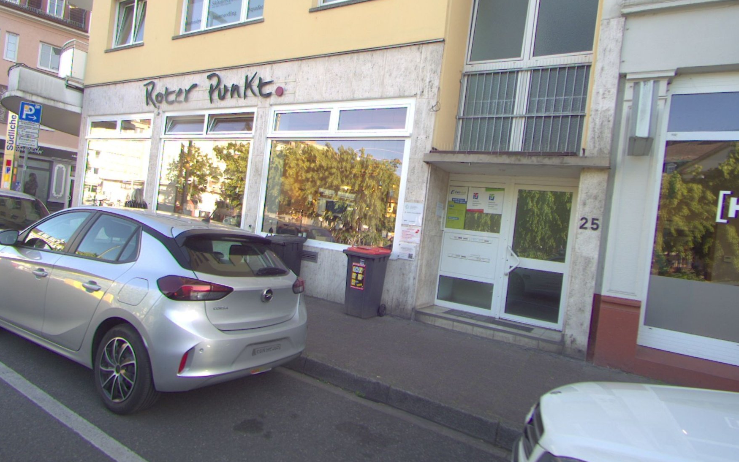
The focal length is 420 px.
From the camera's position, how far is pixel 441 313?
23.2ft

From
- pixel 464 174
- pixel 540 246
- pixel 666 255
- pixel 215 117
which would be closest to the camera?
pixel 666 255

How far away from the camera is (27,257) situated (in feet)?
12.3

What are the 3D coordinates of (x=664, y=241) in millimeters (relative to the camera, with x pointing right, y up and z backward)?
(3683, -132, -5239)

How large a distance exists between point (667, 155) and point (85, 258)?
255 inches

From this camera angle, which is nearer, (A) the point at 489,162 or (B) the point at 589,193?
(B) the point at 589,193

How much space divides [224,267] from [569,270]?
17.0 ft

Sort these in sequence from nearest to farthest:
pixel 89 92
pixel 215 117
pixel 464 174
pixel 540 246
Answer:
pixel 540 246 → pixel 464 174 → pixel 215 117 → pixel 89 92

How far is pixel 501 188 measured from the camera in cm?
693

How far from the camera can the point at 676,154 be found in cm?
528

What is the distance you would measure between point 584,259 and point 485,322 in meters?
1.65

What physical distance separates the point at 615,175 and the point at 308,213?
541 inches

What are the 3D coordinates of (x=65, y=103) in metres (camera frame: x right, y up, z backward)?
(-8.84, 3.56, -12.06)

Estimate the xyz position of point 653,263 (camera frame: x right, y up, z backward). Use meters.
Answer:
(3.55, -0.40, -5.24)

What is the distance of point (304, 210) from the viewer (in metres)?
15.2

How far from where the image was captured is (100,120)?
1182cm

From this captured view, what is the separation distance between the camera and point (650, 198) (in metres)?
5.18

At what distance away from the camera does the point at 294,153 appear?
570 inches

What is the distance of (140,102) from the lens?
423 inches

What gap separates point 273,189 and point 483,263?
14.7 feet

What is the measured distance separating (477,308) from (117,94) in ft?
35.3

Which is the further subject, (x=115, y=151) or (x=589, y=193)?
(x=115, y=151)

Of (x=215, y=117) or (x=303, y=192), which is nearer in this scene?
(x=215, y=117)
